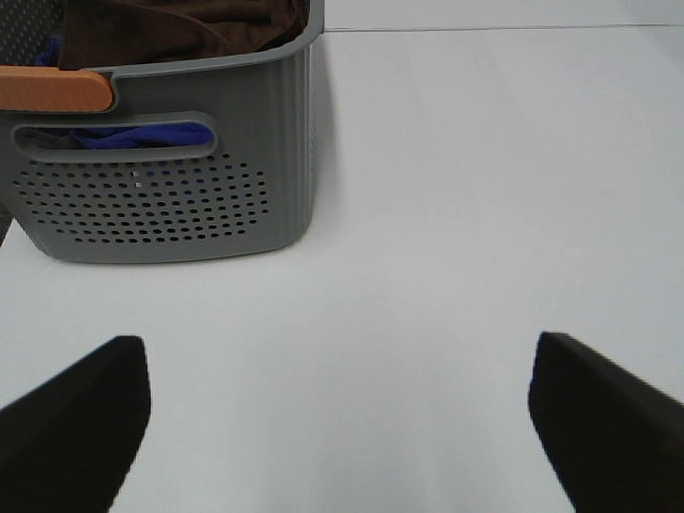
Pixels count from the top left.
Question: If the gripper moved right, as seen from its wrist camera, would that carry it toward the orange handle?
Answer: no

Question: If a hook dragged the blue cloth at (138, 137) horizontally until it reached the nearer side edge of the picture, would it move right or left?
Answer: left

